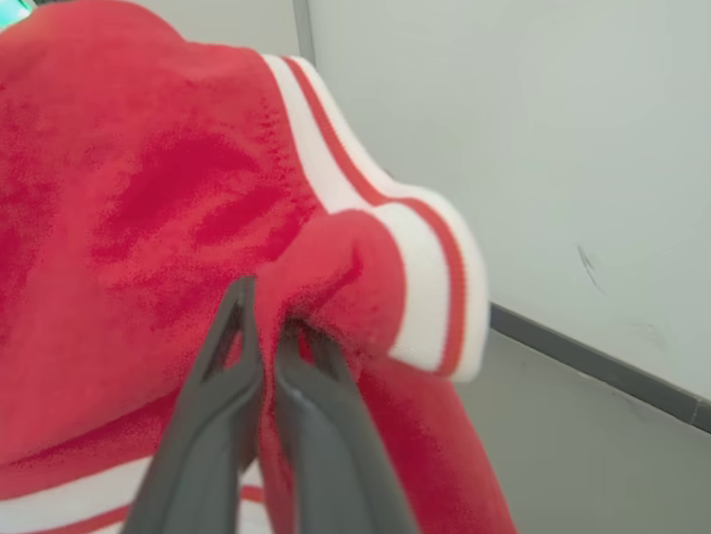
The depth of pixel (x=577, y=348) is 35.3 inches.
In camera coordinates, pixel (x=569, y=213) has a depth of 33.4 inches.
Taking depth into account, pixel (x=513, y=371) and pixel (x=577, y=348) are 4.9 inches apart.
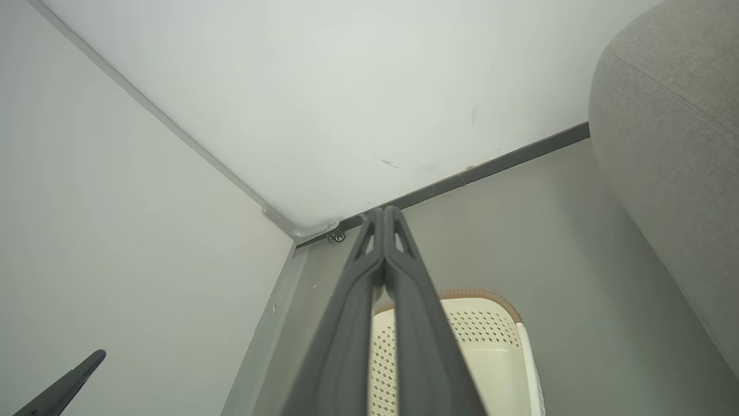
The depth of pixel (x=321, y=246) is 46.5 inches.
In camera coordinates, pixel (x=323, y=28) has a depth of 25.8 inches.
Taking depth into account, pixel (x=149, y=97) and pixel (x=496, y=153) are 42.3 inches apart.
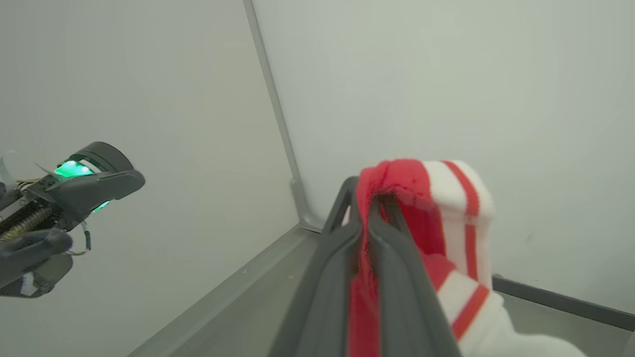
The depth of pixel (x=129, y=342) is 32.8 inches.
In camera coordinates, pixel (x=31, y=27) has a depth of 25.8 inches.
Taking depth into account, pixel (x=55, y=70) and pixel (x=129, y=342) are 25.8 inches apart.
